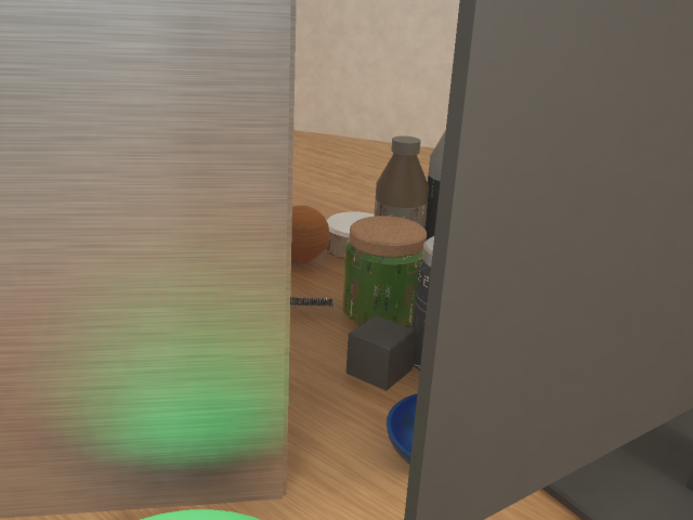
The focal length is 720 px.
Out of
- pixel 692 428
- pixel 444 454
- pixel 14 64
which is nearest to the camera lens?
pixel 444 454

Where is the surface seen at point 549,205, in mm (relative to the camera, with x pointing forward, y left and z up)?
(303, -86, 23)

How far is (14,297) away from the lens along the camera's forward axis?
40.4 centimetres

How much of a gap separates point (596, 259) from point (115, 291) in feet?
0.858

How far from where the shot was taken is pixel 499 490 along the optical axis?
1.201 feet

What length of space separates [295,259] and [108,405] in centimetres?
41.4

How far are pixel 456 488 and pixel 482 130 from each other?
17.5cm

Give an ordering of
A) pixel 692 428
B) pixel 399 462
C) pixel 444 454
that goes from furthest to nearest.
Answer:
pixel 692 428
pixel 399 462
pixel 444 454

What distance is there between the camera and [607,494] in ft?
1.636

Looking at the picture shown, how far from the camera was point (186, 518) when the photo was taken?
446 mm

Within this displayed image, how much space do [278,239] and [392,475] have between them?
0.212 metres

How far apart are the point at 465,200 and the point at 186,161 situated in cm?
17.7

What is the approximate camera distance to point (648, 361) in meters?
0.408

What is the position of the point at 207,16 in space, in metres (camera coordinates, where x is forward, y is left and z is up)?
(0.359, 0.070, 0.121)

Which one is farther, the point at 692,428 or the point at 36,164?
the point at 692,428

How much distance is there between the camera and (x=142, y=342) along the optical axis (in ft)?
1.403

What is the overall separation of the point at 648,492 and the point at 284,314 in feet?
0.948

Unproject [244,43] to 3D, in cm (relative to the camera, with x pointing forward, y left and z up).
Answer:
(36.7, 5.2, 11.0)

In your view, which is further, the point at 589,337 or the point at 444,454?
the point at 589,337

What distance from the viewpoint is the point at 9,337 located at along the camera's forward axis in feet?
1.356

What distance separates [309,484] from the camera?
50.7 centimetres

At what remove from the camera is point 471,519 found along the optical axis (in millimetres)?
361
